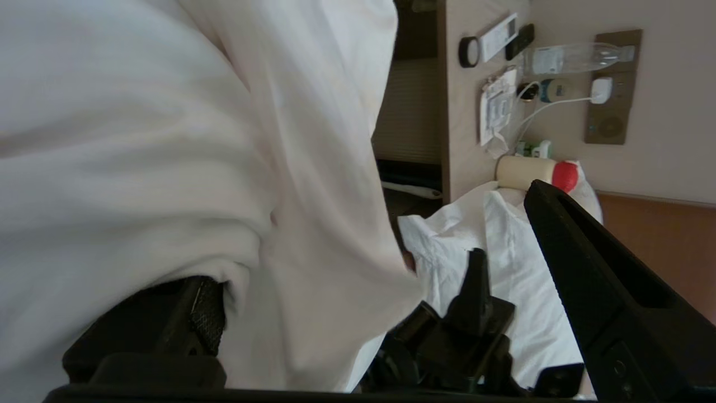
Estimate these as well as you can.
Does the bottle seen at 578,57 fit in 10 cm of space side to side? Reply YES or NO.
YES
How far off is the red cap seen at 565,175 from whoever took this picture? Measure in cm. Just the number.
85.6
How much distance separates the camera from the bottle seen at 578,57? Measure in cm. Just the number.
87.8
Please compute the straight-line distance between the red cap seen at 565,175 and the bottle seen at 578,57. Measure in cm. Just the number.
29.1
